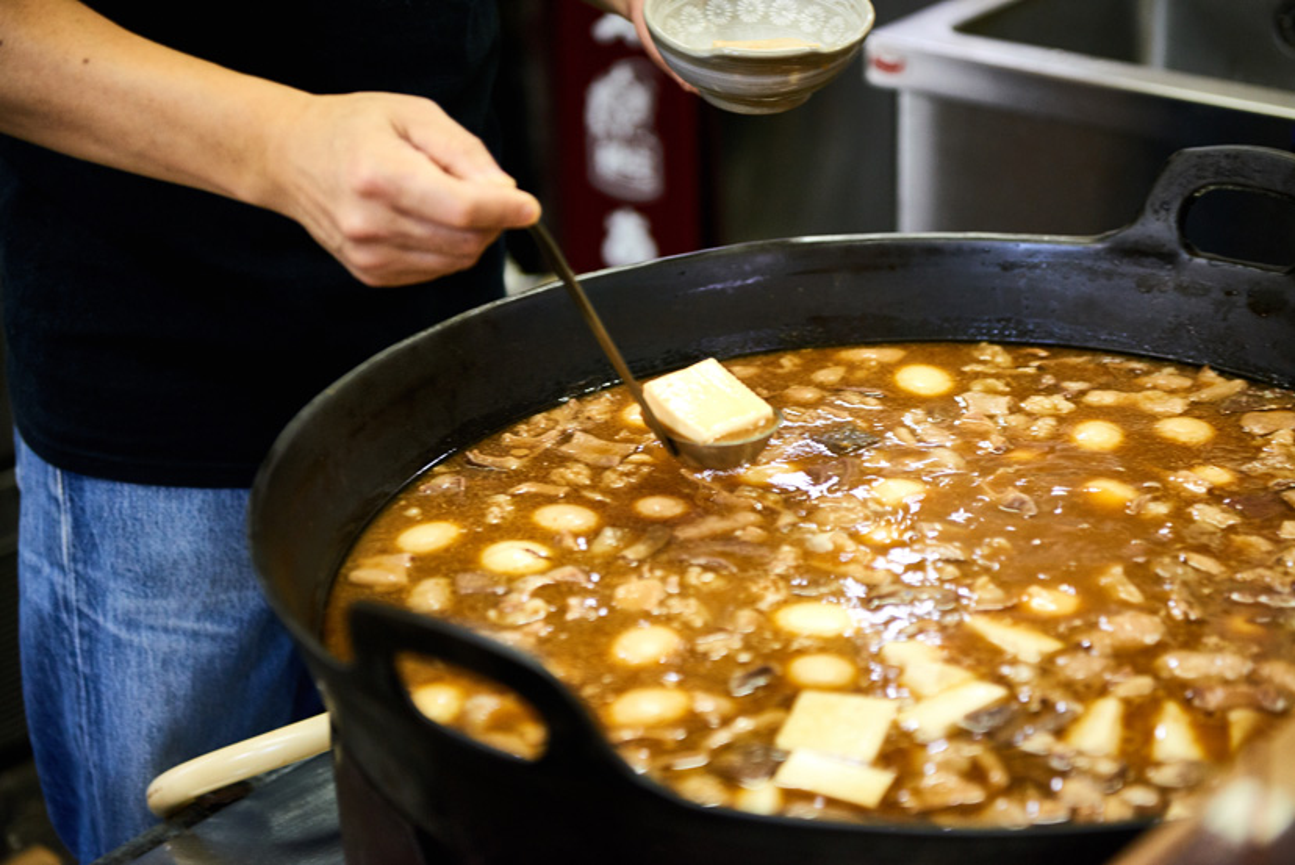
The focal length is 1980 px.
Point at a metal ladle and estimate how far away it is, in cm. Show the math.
Location: (659, 429)
Opposite edges: (530, 229), (734, 466)
Size in pixels = sqrt((734 - 530)^2 + (466 - 229)^2) = 313 px
Physical size: about 19.7 cm
Distance = focal length * physical size / size in pixels = 1980 * 19.7 / 313 = 124.6 cm
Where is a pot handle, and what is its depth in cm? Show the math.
Location: (485, 662)
Opposite edges: (351, 621), (626, 768)
Size in pixels = sqrt((626 - 351)^2 + (768 - 621)^2) = 312 px
Physical size: about 14.1 cm
Distance = focal length * physical size / size in pixels = 1980 * 14.1 / 312 = 89.5 cm
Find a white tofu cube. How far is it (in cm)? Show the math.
Location: (706, 404)
Opposite edges: (643, 391), (773, 416)
Size in pixels = sqrt((773 - 643)^2 + (416 - 391)^2) = 132 px
Physical size: about 8.4 cm
Distance = focal length * physical size / size in pixels = 1980 * 8.4 / 132 = 126.0 cm
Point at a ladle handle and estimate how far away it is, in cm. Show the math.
Location: (599, 329)
Opposite edges: (537, 222), (674, 454)
Size in pixels = sqrt((674 - 537)^2 + (454 - 222)^2) = 269 px
Physical size: about 15.9 cm
Distance = focal length * physical size / size in pixels = 1980 * 15.9 / 269 = 117.0 cm
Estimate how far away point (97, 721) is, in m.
1.411
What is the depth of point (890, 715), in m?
1.079
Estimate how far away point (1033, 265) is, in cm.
140.1
